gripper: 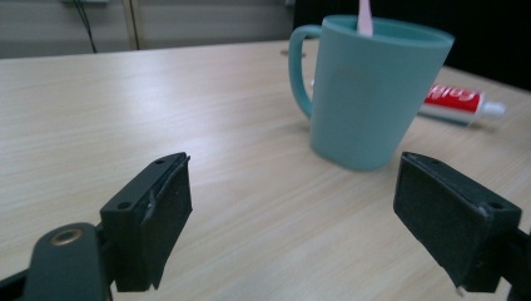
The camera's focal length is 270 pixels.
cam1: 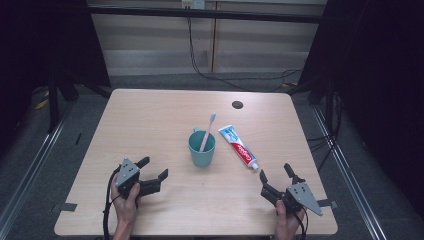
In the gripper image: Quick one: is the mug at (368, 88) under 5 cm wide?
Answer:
nope
